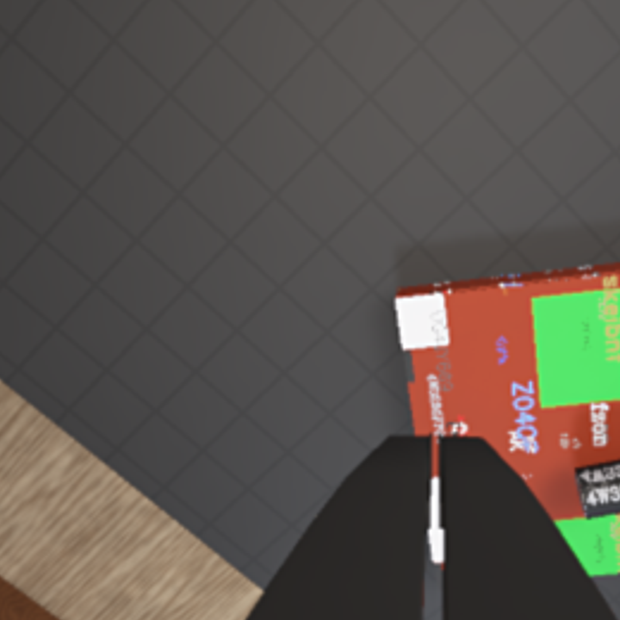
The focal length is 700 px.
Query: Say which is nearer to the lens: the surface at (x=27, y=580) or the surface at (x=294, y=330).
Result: surface at (x=294, y=330)
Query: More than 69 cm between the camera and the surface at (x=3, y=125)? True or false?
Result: False.
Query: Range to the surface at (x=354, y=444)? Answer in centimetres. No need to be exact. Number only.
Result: 31
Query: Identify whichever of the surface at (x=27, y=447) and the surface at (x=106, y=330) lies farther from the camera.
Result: surface at (x=27, y=447)
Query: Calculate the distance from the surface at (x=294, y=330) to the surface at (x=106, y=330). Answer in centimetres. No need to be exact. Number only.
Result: 8
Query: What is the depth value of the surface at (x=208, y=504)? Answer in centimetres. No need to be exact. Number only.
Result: 33
